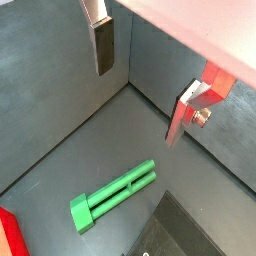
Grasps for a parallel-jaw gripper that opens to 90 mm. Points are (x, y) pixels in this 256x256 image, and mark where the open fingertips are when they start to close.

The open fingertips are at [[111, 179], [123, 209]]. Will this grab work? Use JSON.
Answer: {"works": true}

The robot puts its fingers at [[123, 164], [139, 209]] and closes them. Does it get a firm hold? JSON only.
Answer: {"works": true}

